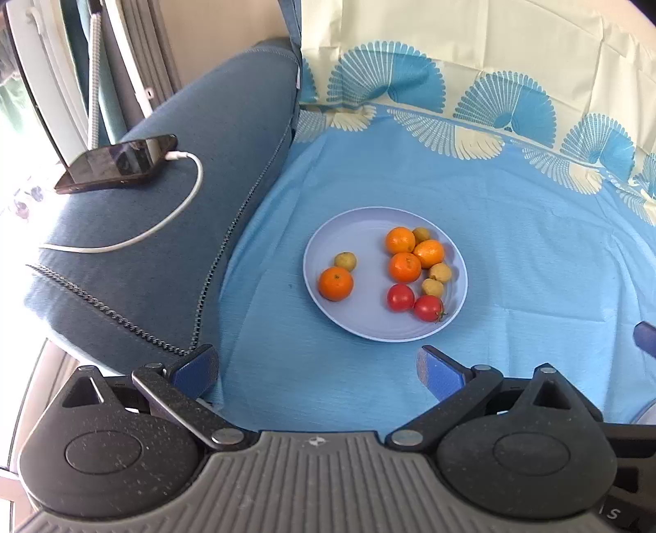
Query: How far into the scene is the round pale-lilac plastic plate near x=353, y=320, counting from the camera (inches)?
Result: Looks like 12.6 in.
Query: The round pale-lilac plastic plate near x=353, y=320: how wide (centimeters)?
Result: Approximately 19.1 cm.
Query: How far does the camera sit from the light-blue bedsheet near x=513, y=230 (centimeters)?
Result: I'd estimate 39.5 cm.
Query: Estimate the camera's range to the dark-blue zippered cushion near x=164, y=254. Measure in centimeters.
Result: Roughly 24.4 cm.
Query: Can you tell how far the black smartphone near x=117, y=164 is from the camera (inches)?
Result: Maybe 9.8 in.
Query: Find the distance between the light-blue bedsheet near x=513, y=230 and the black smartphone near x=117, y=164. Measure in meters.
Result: It comes to 0.525 m.
